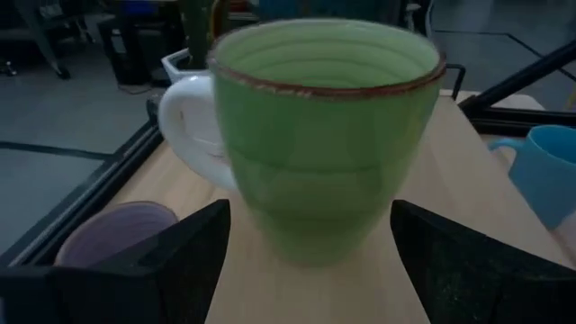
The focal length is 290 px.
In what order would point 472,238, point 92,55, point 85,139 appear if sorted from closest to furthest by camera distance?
point 472,238 < point 85,139 < point 92,55

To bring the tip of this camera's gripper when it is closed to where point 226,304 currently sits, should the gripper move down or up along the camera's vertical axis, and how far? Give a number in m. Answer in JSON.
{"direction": "down", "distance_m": 0.045}

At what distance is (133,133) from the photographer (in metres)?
2.076

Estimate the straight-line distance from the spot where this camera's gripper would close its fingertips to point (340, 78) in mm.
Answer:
70

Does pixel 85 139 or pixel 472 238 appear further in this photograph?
pixel 85 139

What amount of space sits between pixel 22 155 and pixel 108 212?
2.282 meters

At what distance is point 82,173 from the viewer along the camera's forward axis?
1.743 meters

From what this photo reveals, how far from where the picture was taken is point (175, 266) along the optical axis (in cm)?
6.4

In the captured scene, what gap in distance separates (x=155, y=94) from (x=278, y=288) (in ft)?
9.115

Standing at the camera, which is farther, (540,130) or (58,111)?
(58,111)

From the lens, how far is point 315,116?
0.079m

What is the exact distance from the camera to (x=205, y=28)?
1.243ft

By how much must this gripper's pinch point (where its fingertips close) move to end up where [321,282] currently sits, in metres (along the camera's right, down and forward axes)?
(0.005, 0.038, 0.033)

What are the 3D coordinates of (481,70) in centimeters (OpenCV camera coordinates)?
(190.0, -93.8, 287.0)

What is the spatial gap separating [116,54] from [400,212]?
121.93 inches

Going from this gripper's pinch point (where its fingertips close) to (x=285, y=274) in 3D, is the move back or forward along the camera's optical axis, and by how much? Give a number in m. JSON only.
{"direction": "forward", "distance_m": 0.036}

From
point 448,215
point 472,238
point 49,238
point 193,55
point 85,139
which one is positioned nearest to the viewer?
point 472,238

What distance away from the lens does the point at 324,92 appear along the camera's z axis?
0.076 meters

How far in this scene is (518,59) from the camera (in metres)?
3.093

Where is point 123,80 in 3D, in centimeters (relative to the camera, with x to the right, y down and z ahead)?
(-155.2, -78.8, 270.1)

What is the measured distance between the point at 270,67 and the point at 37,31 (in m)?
3.802

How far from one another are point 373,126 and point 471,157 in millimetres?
186

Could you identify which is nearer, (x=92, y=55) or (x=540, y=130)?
(x=540, y=130)

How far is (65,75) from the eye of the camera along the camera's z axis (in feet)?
9.315

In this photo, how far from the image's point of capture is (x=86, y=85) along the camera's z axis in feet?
8.945

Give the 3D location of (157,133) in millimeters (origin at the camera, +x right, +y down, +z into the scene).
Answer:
(-223, -53, 490)

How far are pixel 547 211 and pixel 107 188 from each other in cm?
55.4
